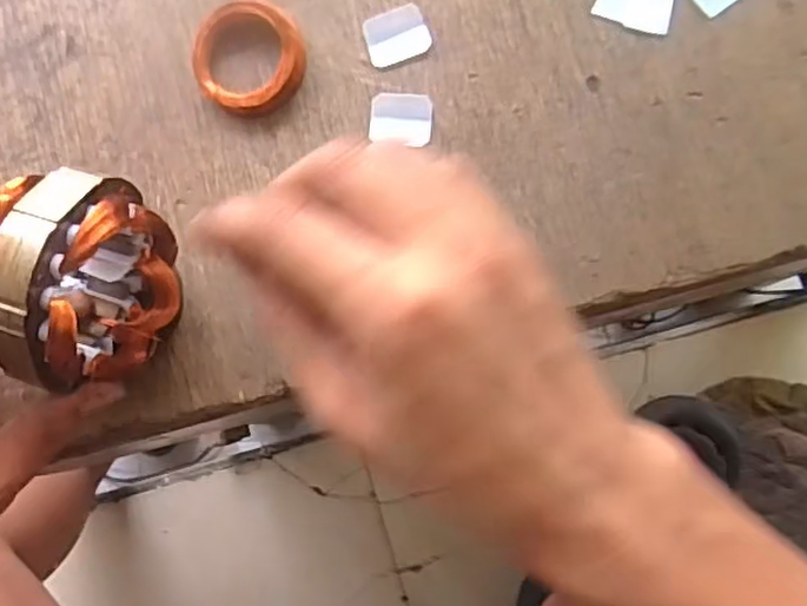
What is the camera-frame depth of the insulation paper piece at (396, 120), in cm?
29.8
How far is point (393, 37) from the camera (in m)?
0.30
